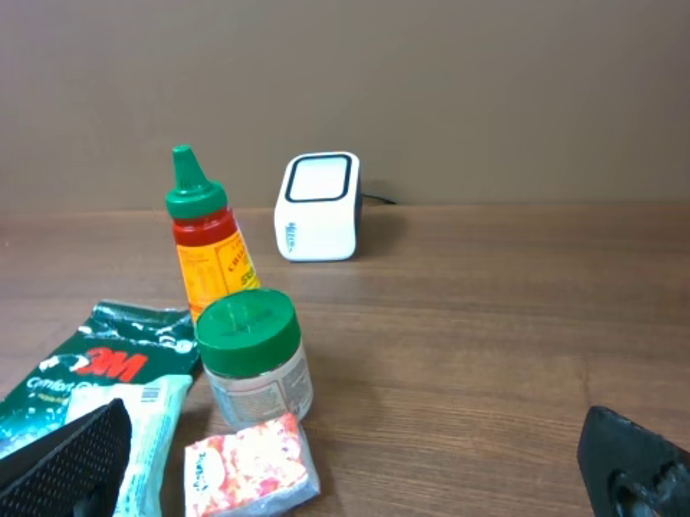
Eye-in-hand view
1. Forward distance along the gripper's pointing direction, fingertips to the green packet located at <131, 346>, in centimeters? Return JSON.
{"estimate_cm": 26.1}
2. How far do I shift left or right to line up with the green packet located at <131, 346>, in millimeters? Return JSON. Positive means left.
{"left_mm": 196}
